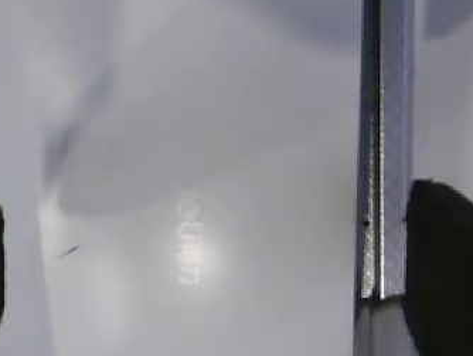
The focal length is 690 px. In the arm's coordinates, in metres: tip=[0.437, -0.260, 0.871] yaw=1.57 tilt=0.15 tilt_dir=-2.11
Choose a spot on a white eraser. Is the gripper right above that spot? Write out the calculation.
White eraser: pixel (204, 152)
Going straight down, the gripper lands at: (219, 135)
Offset right in the image ≈ -0.003 m
Offset up in the image ≈ -0.004 m
Image right, in the arm's axes = (cos(yaw), sin(yaw)) = (cos(1.57), sin(1.57)) = (0.001, 1.000)
Image up, in the arm's axes = (-sin(yaw), cos(yaw)) = (-1.000, 0.001)
Move = offset right × image right + offset up × image up = -0.003 × (0.001, 1.000) + (-0.004) × (-1.000, 0.001) = (0.004, -0.003) m
Target = tip + move = (0.437, -0.260) + (0.004, -0.003) = (0.441, -0.263) m
Distance to move = √(0.004² + (-0.003)²) = 0.005 m
Lined up (within 0.02 m)? 0.005 < 0.02, so yes
